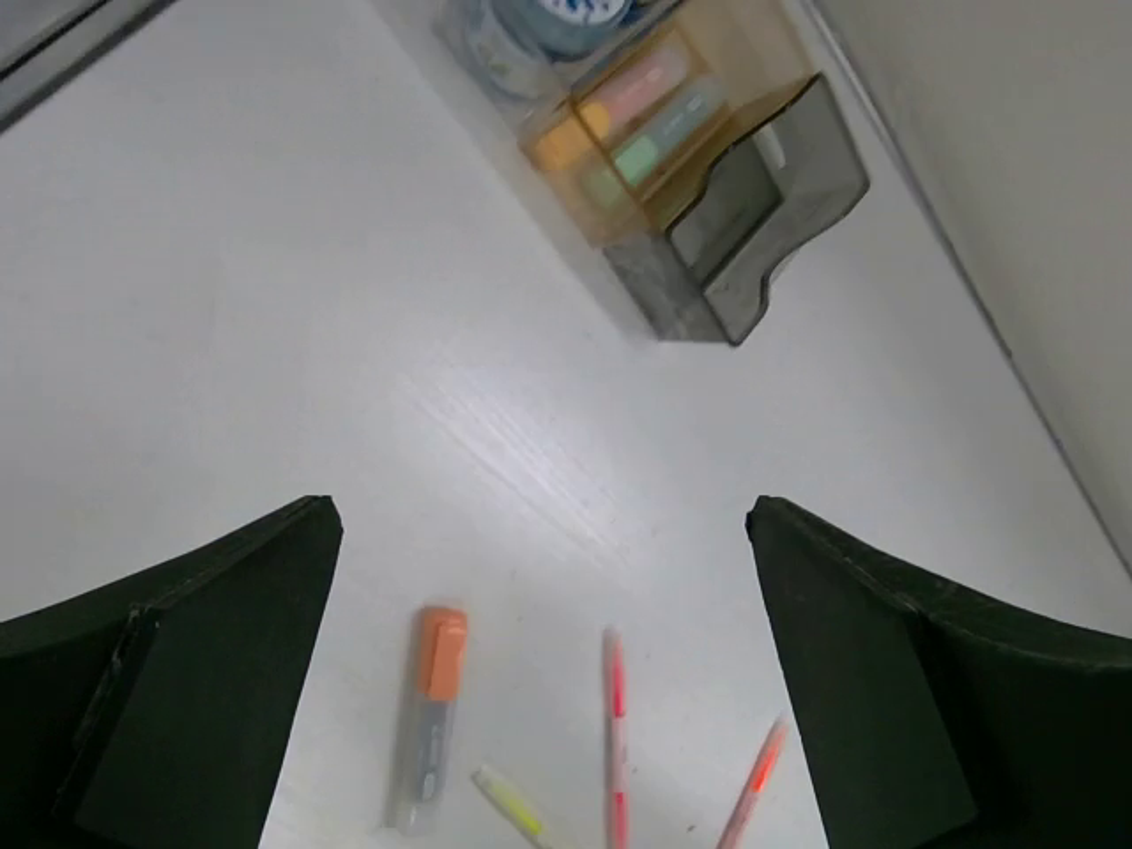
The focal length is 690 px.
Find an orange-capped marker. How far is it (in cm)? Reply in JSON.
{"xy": [443, 637], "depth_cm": 35.8}
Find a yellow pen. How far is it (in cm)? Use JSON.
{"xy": [492, 786], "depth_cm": 38.9}
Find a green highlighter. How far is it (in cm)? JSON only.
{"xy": [655, 142], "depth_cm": 40.8}
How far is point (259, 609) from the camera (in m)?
0.113
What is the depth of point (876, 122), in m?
0.535
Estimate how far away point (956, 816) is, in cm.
7.5
